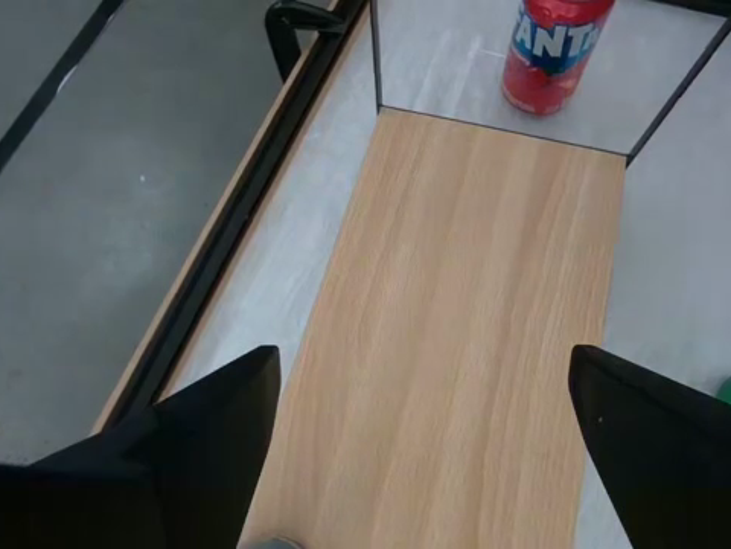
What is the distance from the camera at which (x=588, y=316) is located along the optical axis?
33.2 centimetres

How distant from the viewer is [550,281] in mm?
342

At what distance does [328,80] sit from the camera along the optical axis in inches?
18.43

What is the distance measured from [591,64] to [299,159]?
0.940 feet

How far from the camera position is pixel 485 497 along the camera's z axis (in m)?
0.297

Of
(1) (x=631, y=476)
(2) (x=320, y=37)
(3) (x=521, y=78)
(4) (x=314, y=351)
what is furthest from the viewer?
(2) (x=320, y=37)

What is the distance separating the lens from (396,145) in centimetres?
38.6

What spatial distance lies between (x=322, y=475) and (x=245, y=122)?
1.301 metres

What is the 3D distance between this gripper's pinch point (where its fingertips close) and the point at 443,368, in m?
0.225

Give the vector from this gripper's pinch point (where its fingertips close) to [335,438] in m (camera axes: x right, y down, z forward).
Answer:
(-0.031, 0.085, 0.206)

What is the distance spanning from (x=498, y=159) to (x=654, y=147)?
157 millimetres

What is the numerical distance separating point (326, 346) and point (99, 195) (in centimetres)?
130.0

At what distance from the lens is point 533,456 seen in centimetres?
30.3

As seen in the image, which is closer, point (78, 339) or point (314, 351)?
point (314, 351)

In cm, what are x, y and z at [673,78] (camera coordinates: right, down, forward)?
(28.3, -17.9, 44.4)

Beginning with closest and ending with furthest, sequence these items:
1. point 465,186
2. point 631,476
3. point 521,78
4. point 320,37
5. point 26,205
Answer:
point 631,476
point 465,186
point 521,78
point 320,37
point 26,205

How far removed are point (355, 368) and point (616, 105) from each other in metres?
0.334

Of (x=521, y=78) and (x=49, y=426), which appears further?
(x=49, y=426)

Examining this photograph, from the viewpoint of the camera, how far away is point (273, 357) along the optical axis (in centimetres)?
10.2

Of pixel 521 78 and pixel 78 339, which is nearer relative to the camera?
pixel 521 78

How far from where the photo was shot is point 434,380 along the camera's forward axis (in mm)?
325

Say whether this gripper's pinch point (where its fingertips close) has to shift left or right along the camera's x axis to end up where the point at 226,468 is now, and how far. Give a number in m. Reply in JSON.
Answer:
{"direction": "left", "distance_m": 0.035}

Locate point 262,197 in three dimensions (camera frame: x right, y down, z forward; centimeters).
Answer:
(-8.8, -6.6, 42.7)

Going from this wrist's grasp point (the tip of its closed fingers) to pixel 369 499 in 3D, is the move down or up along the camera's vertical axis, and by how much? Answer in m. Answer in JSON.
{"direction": "down", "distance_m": 0.118}

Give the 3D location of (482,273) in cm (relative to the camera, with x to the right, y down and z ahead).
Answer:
(8.3, 0.0, 34.8)

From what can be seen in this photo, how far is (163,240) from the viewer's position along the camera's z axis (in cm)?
132.7

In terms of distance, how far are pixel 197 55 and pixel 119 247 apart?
654 millimetres
